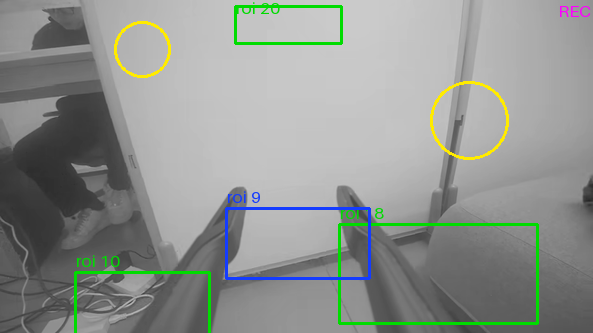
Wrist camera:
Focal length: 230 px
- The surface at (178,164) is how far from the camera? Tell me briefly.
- About 58.5 cm from the camera.
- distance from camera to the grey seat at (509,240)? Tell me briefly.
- Approximately 42.3 cm.
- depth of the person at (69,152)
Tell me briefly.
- 100.6 cm or so.
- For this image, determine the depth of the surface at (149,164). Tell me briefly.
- Estimated at 56.7 cm.
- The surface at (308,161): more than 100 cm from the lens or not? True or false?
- false
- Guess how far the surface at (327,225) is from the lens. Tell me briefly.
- That's 77.5 cm.
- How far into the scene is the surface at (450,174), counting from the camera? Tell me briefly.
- The camera is 84.8 cm from the surface at (450,174).
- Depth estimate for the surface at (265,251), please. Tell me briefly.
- Somewhere near 74.6 cm.
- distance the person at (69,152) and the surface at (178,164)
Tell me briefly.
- 86.9 cm or so.
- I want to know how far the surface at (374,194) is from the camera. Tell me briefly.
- Roughly 78.4 cm.
